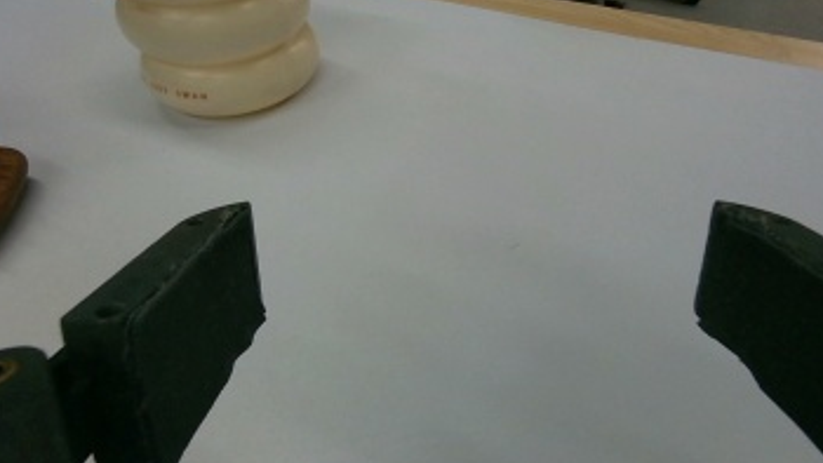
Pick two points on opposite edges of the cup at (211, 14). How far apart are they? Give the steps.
Physical size ≈ 9.4 cm
Endpoints: (116, 14), (306, 14)
Apparent size = 306 - 116 = 190 px
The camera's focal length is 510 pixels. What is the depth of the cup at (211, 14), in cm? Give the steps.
Depth = focal length × physical size / apparent size = 510 × 9.4 / 190 = 25.2 cm
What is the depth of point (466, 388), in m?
0.169
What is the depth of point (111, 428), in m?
0.062
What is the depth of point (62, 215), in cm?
23.3
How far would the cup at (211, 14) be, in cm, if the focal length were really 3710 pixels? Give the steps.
Depth = focal length × physical size / apparent size = 3710 × 9.4 / 190 = 183.5 cm
